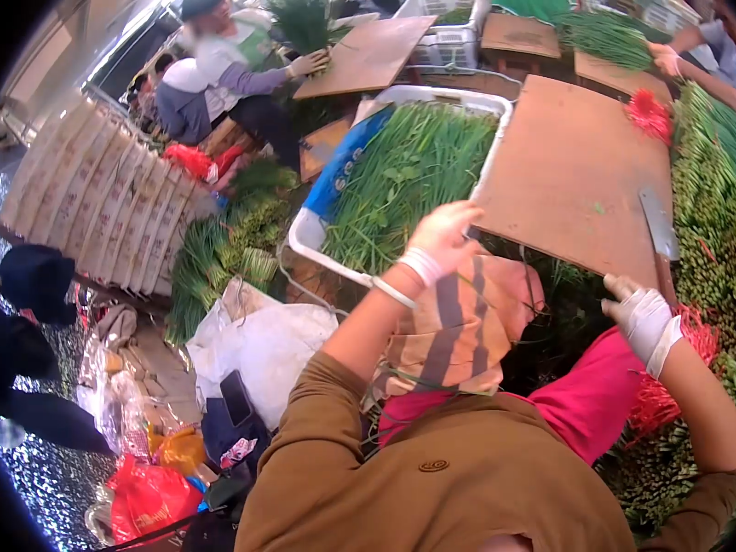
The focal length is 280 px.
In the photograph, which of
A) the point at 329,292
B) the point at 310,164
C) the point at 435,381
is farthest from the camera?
the point at 329,292

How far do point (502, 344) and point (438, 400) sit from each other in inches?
6.93

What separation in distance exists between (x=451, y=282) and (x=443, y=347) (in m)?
0.107

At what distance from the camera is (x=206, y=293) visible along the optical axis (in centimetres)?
105.8

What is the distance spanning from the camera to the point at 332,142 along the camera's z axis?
0.994m

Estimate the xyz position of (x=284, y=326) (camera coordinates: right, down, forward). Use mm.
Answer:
(-209, 126, 677)

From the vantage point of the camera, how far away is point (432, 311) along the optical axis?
0.441 metres

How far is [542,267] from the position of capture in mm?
686

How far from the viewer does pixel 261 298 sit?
74.7 cm

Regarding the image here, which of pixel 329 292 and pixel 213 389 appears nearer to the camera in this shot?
pixel 213 389

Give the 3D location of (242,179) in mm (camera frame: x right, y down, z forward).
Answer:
(-687, -517, 1365)

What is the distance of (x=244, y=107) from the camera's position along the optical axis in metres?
1.057

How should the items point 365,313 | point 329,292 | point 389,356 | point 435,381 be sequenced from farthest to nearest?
1. point 329,292
2. point 389,356
3. point 435,381
4. point 365,313

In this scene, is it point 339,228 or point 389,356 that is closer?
point 389,356

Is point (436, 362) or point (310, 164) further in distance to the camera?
point (310, 164)

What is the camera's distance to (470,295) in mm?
456

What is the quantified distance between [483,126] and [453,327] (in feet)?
2.075

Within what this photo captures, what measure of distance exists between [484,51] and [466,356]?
1.597 meters

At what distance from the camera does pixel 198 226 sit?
122.4cm

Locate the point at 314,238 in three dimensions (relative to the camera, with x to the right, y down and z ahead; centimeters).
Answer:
(-16.2, -11.4, 84.4)

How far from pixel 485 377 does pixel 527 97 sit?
74.1cm

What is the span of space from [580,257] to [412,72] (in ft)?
3.645

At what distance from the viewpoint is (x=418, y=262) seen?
383 mm
